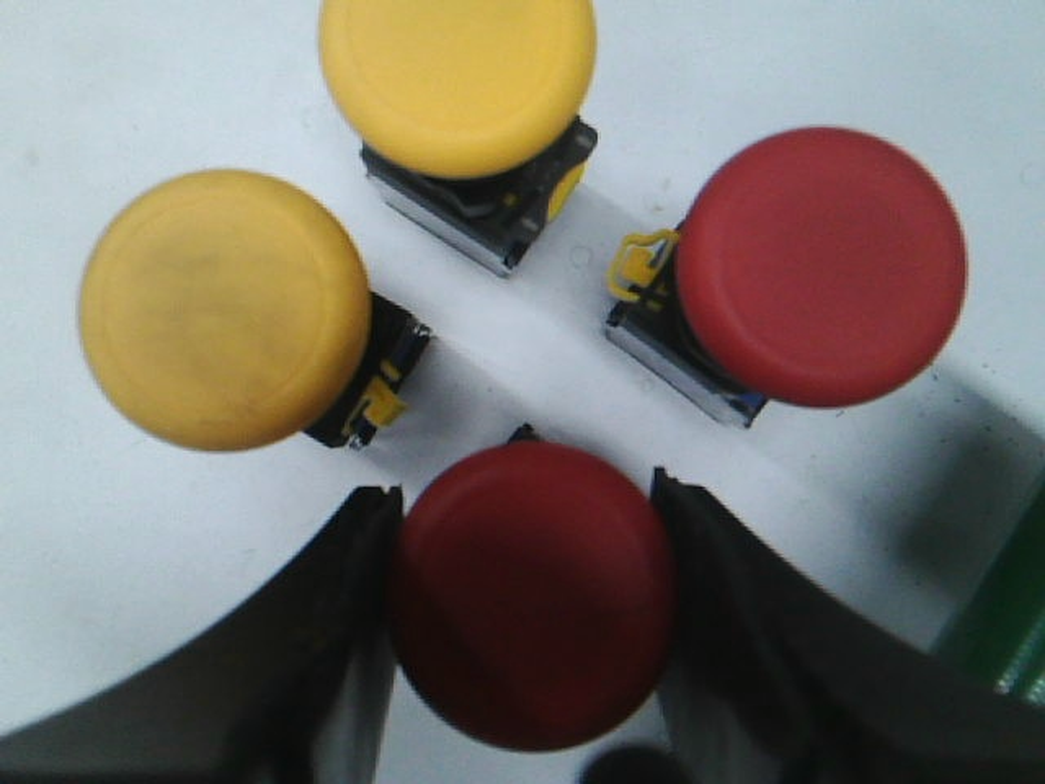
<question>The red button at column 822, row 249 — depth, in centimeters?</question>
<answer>about 11 centimeters</answer>
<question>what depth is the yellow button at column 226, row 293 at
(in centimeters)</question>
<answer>about 11 centimeters</answer>
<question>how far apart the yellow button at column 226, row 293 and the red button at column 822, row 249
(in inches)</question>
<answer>about 3 inches</answer>
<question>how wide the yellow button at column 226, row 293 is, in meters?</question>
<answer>about 0.04 meters</answer>
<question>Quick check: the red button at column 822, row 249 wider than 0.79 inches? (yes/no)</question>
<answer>yes</answer>
